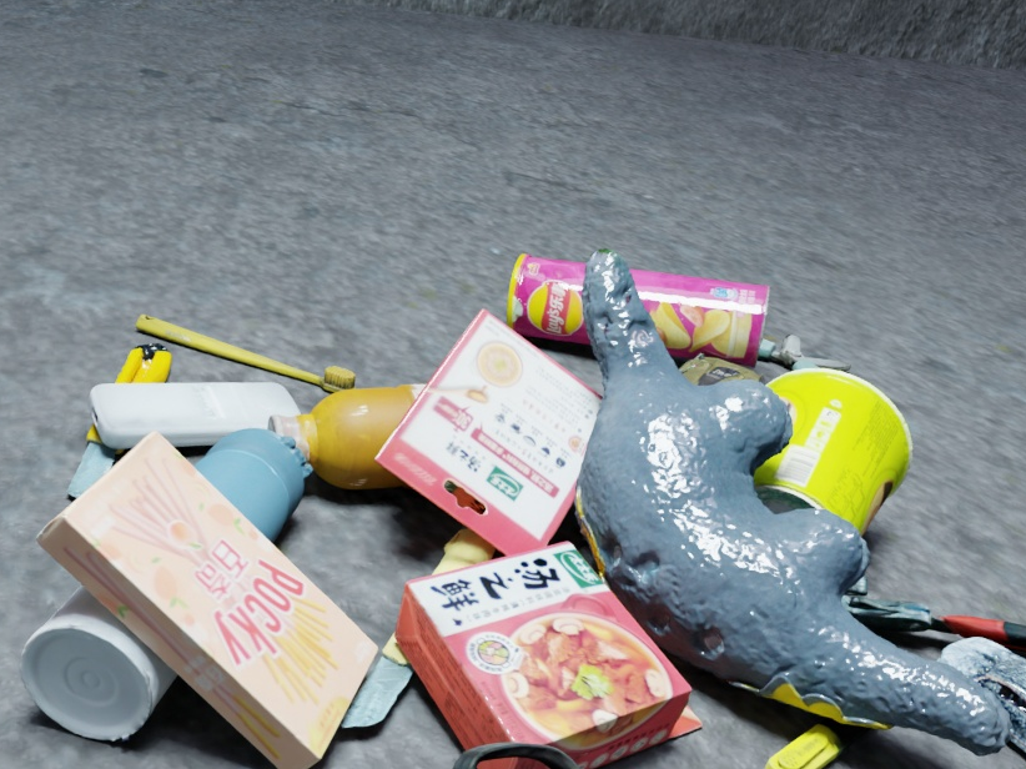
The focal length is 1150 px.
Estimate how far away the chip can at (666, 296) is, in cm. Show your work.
Edge pixels: (508, 294), (763, 327)
Physical size across the line of sight: about 21.7 cm
Size in pixels = sqrt((763 - 508)^2 + (327 - 294)^2) = 257 px
Depth = focal length * physical size / size in pixels = 1150 * 21.7 / 257 = 97.1 cm
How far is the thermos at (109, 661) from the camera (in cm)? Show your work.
Edge pixels: (271, 430), (60, 725)
Physical size across the line of sight: about 19.1 cm
Size in pixels = sqrt((271 - 60)^2 + (725 - 430)^2) = 363 px
Depth = focal length * physical size / size in pixels = 1150 * 19.1 / 363 = 60.5 cm
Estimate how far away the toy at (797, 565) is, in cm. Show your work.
Edge pixels: (599, 250), (944, 738)
Physical size across the line of sight: about 33.1 cm
Size in pixels = sqrt((944 - 599)^2 + (738 - 250)^2) = 598 px
Depth = focal length * physical size / size in pixels = 1150 * 33.1 / 598 = 63.7 cm
